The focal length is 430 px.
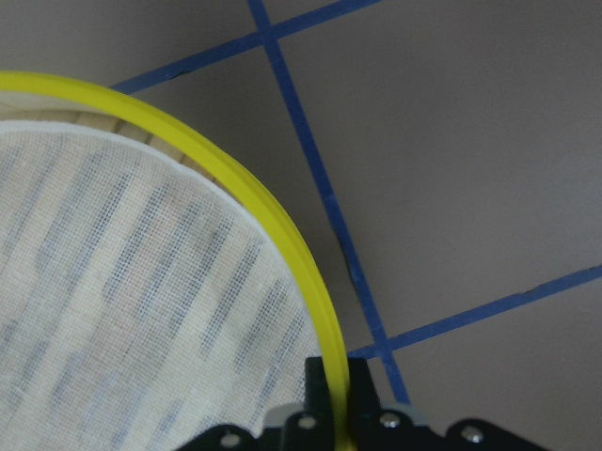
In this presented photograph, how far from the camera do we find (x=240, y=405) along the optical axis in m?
0.174

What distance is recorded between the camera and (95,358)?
177 millimetres

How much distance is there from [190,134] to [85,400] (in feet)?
0.407

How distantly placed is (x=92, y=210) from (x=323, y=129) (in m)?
0.179

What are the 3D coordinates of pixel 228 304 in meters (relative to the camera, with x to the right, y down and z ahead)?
(-0.031, 0.033, 0.173)

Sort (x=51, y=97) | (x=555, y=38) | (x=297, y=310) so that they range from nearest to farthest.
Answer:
(x=51, y=97) < (x=297, y=310) < (x=555, y=38)

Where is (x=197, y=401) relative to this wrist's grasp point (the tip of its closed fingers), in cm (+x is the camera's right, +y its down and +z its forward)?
(-5.5, 1.3, 1.6)

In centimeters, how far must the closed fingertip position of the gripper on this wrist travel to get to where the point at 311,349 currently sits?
1.6

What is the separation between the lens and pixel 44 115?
157 millimetres

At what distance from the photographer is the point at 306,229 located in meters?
0.312

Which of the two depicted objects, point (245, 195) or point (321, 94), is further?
point (321, 94)

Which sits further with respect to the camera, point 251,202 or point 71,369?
point 71,369

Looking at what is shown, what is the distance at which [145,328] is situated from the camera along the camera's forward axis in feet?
0.572

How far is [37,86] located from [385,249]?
23.6 centimetres

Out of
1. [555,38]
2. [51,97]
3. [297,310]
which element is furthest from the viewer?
[555,38]

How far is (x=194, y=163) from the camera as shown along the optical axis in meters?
0.155

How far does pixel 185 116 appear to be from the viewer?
30.6 cm

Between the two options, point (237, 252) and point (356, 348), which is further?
point (356, 348)

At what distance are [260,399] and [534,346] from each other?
0.780ft

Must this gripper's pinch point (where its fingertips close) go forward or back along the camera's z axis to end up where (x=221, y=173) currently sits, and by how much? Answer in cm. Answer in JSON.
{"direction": "back", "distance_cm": 2.5}

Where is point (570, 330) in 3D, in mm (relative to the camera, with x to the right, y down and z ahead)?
(194, 79, 318)

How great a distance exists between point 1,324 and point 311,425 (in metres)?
0.141

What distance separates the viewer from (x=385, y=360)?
1.048ft

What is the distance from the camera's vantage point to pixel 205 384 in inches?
6.90

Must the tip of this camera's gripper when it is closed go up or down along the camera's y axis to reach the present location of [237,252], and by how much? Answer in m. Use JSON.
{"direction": "up", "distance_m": 0.049}

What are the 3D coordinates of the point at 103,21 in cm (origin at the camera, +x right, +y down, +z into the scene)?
(-14.1, -14.0, 30.1)

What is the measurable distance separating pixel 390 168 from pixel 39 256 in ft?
0.726
